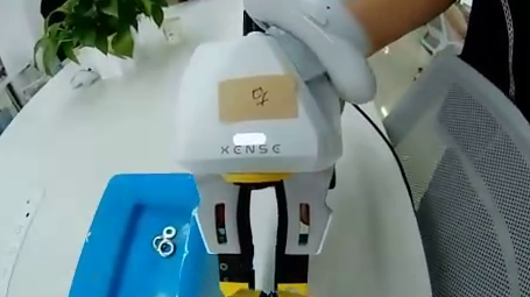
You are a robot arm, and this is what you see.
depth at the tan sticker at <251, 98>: 0.08 metres.
